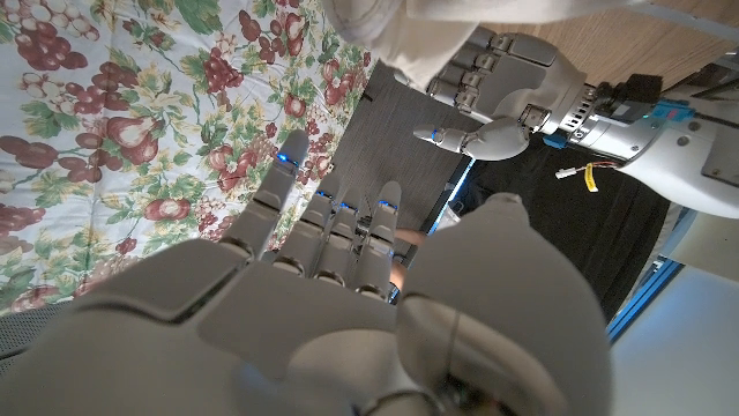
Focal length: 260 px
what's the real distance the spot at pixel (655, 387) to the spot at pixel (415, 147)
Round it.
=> ~173 centimeters.
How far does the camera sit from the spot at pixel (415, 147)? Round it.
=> ~179 centimeters.
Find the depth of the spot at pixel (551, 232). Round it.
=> ~162 centimeters.
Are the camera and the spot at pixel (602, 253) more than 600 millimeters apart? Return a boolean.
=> True
